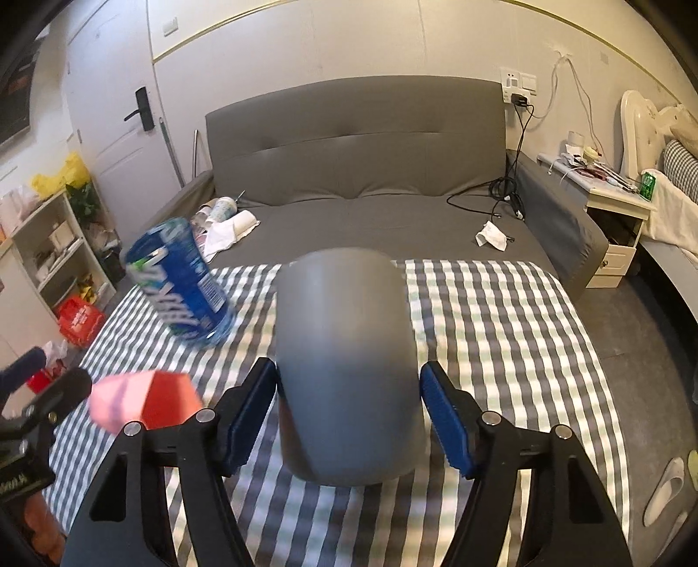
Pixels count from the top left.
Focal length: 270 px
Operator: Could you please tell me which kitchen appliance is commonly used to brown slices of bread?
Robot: A toaster
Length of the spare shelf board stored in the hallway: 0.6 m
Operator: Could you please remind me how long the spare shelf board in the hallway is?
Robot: The spare shelf board is 0.6 m long.
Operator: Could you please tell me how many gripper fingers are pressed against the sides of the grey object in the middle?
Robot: Two gripper fingers are pressed against it.
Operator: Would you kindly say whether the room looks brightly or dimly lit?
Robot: Brightly lit
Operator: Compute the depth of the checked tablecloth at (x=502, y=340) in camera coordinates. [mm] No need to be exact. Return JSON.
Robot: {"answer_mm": 194}
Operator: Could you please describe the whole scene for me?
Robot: A dark gripper is holding a grey, cup-shaped object over a table with a checked cloth, with a pink cup and a blue, patterned container to the left. Behind the table is a grey sofa with some papers and cables on it. A white door and shelves are on the left, and a nightstand and part of a bed are on the right.
